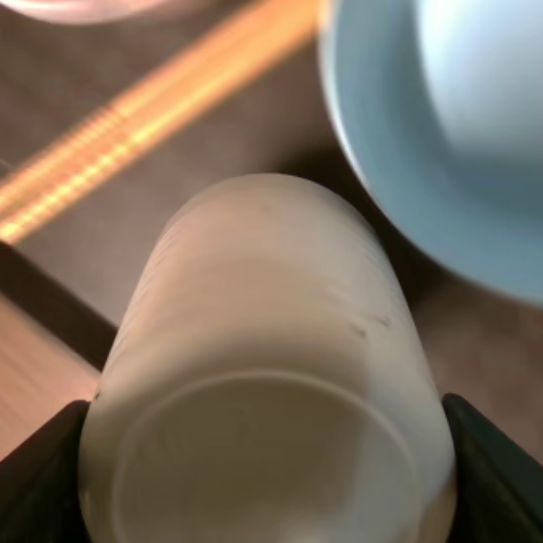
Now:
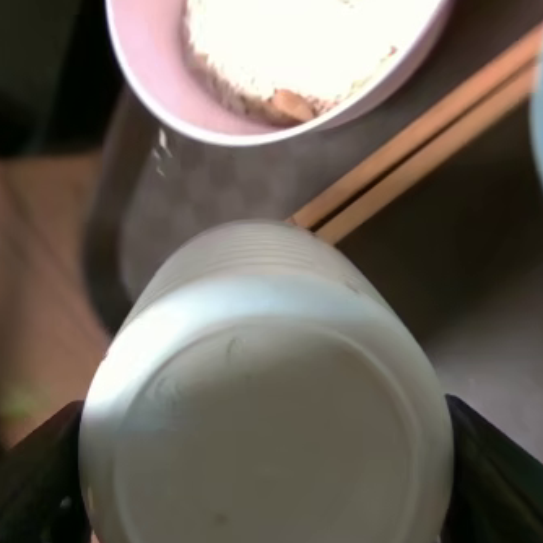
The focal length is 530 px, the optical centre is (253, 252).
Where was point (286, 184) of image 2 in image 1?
[112, 71]
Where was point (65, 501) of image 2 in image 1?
on the gripper
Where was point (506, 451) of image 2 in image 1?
on the gripper
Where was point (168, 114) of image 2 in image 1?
out of view
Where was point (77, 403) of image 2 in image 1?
on the gripper
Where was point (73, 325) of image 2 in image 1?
out of view
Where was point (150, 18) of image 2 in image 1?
out of view
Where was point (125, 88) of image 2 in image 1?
out of view
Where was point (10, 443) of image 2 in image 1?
out of view
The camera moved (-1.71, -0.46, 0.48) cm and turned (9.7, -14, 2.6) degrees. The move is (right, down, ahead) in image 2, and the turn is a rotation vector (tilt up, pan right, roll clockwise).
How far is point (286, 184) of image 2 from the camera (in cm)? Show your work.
Same point in image 1: (112, 71)
Lens distortion: small
With the camera's turn undone = (112, 71) rotated by (-9.7, 14, -2.6) degrees = (242, 174)
Disparity in x = 242 - 286 = -44 px
Pixels from centre = 242 - 253 = -11 px
Depth = (focal length * move right - pixels from centre * move ahead) / disparity = (530 * (-1.71) - (-11) * 0.48) / (-44) = (-906.3 - (-5.28)) / (-44) = -901.02 / (-44) = 20.5 cm
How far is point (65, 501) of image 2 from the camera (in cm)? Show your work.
Same point in image 1: it moves with the camera, so can't triangulate
Estimated depth: about 8.1 cm
